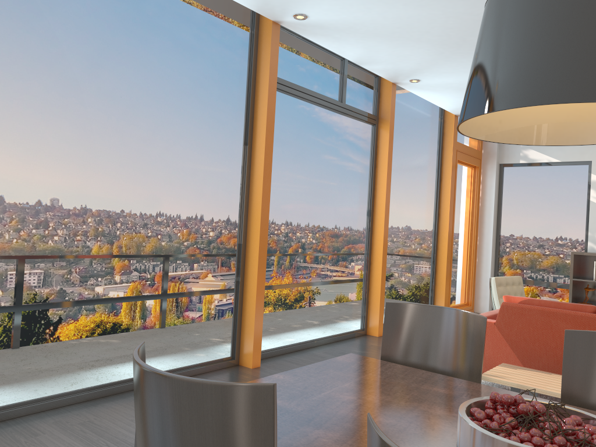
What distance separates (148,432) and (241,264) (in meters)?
3.55

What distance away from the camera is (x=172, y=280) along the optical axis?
13.6 ft

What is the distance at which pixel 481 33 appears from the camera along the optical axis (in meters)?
1.40

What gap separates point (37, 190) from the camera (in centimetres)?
331

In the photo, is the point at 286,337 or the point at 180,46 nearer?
the point at 180,46

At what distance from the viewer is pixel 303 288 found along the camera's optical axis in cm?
548

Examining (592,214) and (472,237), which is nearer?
(592,214)

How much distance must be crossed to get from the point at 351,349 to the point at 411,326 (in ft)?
10.8

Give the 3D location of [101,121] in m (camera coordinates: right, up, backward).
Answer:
(-1.38, 0.68, -3.64)

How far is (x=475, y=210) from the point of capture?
8.78m

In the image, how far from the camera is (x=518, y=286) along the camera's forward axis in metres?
6.43

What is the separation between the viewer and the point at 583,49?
114 cm

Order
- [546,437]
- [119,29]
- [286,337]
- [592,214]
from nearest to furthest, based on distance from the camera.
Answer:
[546,437] → [119,29] → [286,337] → [592,214]

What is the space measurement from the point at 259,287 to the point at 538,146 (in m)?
6.02

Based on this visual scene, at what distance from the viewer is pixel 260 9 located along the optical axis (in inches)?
175

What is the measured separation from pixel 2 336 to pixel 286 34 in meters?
3.64

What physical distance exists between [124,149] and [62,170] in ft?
1.63

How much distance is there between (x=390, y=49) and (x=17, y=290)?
3990 mm

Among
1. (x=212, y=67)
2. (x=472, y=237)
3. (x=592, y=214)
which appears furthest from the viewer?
(x=472, y=237)

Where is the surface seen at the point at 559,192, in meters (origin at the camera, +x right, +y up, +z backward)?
(4.21, 0.43, -8.32)

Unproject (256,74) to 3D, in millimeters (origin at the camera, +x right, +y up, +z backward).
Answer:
(-385, 1333, -4771)

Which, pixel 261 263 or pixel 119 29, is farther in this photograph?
pixel 261 263

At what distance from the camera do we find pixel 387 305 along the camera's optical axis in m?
2.43
